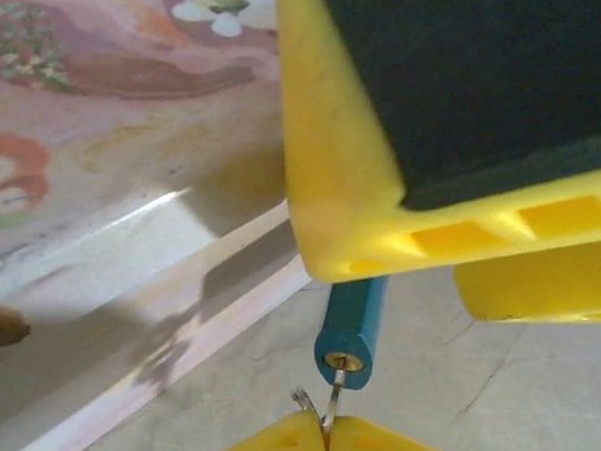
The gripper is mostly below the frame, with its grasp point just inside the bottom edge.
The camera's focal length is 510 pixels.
lateral correction for the padlock at pixel (351, 327): Right by 0.4cm.
TCP vertical move in camera frame for the padlock at pixel (351, 327): Up.
the padlock at pixel (351, 327) z-depth: 8.8cm.
